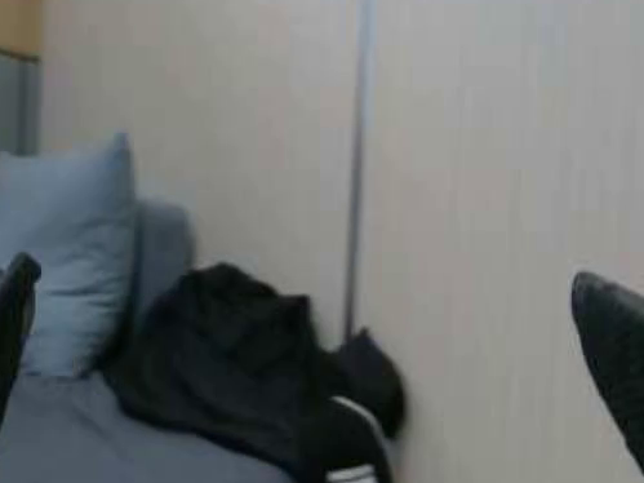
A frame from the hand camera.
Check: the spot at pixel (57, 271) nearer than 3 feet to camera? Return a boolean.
false

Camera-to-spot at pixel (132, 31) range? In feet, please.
About 5.0 feet.

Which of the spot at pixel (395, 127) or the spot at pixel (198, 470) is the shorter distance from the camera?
That's the spot at pixel (198, 470).

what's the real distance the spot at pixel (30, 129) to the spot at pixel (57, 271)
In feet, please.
Straight line: 2.6 feet.

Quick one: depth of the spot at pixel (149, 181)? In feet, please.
Close to 4.8 feet.

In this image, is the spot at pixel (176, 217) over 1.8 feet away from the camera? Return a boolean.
true

